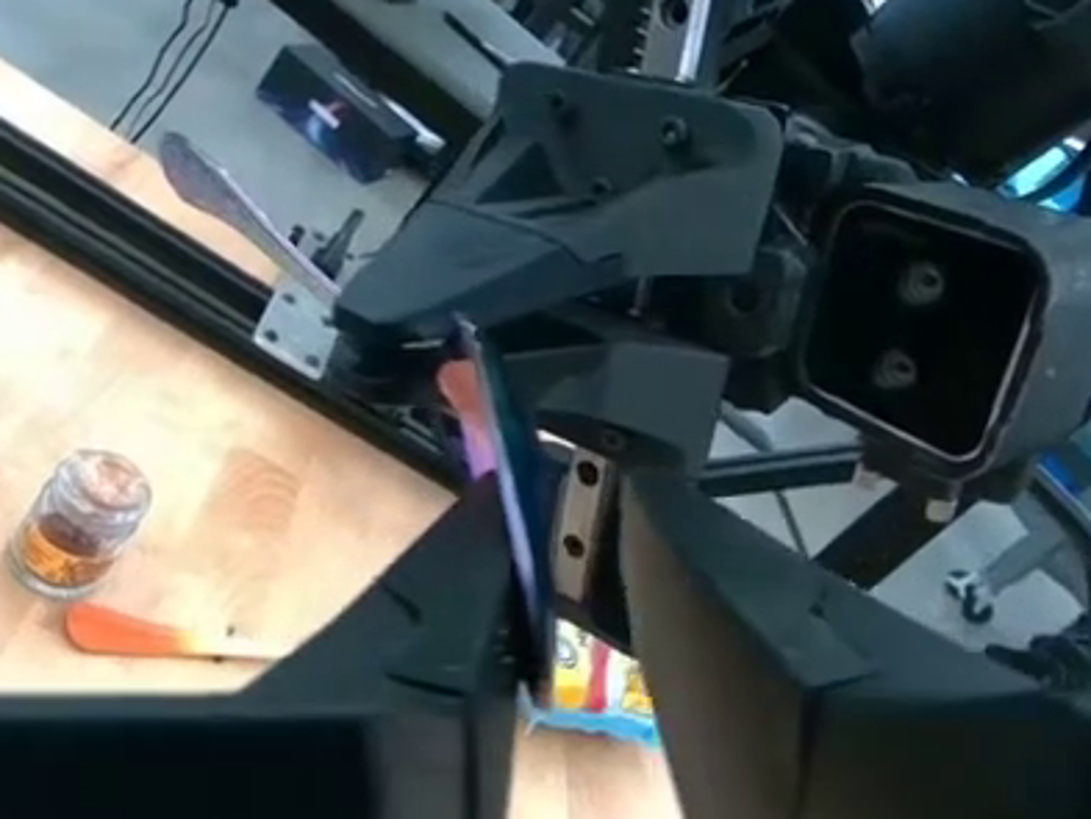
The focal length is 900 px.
Q: Along the viewing direction, how far away is the small jar (m)? Leave out the unit.
A: 0.355
Q: open gripper how much for the small jar (m)? Leave out the unit.
A: 0.040
Q: What's your best estimate of how long the small jar is (m)? Leave out the unit.
A: 0.065
